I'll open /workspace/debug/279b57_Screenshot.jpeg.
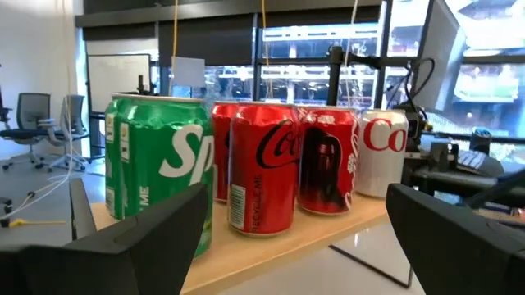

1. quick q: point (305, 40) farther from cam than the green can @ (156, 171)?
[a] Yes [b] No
[a]
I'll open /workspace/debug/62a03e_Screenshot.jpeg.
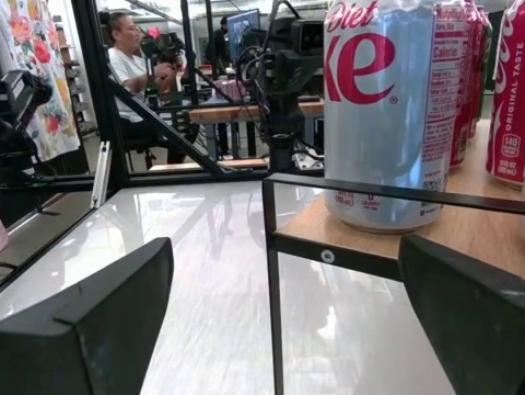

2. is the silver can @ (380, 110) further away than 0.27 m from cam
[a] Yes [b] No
[b]
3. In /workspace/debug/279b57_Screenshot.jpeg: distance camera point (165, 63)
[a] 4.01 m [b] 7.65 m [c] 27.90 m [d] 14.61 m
[a]
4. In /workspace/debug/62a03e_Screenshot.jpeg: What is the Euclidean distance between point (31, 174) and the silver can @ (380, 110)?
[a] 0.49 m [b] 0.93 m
[b]
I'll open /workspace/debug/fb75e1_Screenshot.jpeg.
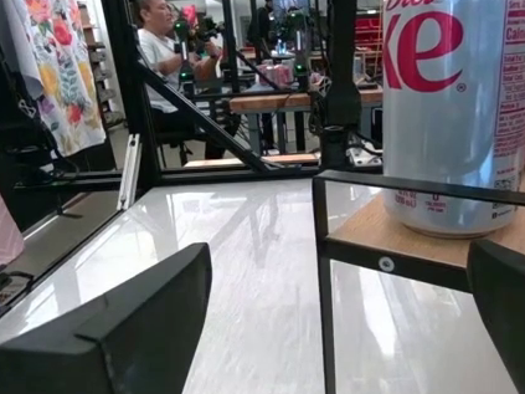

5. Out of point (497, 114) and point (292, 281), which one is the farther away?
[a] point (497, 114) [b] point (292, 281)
[b]
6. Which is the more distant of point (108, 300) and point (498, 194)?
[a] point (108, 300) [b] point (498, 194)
[b]
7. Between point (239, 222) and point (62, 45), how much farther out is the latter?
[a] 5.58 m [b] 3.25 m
[b]
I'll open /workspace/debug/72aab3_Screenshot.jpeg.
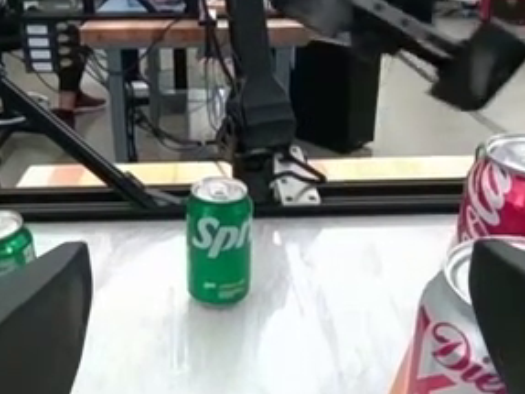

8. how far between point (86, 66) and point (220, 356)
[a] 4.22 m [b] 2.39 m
[b]
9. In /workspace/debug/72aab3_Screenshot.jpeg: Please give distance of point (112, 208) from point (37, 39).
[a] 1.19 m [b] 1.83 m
[b]
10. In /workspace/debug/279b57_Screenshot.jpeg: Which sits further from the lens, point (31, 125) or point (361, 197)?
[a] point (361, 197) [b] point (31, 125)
[b]
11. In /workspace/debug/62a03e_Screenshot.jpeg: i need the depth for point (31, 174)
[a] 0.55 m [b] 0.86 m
[b]
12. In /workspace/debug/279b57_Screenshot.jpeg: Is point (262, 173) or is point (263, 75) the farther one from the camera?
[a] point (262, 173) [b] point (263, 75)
[b]
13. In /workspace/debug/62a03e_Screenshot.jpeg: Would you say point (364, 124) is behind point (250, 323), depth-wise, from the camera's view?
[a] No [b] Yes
[a]
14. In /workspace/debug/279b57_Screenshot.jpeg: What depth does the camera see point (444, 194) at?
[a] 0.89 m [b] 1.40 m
[a]
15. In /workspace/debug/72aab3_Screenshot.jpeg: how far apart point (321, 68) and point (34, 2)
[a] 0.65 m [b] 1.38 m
[b]
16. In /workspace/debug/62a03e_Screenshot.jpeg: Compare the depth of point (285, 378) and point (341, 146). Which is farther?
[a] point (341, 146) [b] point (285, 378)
[b]
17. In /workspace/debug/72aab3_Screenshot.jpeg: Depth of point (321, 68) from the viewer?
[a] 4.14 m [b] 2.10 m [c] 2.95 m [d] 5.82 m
[c]
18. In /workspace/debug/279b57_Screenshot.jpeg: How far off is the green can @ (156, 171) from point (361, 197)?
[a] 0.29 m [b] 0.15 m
[a]
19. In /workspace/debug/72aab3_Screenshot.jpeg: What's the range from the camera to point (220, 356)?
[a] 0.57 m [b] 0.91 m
[a]
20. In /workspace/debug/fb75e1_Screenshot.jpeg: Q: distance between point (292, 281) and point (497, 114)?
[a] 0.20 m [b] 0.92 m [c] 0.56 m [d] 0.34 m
[d]
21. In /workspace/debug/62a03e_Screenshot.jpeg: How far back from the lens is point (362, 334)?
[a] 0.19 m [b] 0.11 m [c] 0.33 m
[c]
